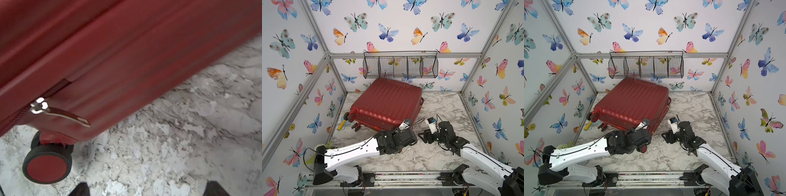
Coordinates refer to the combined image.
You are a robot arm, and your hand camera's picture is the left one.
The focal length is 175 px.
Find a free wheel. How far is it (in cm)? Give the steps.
Pixel: (47, 164)
Edges: (28, 153), (70, 170)
Apparent span = √((70 − 28)² + (170 − 153)²) = 45 px
Actual span ≈ 4.9 cm
Depth = focal length × actual span ÷ apparent span = 175 × 4.9 ÷ 45 = 19.1 cm
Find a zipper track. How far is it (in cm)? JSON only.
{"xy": [10, 124], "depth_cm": 12.1}
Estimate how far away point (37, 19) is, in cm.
8.3
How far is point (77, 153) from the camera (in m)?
0.273
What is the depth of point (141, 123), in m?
0.247
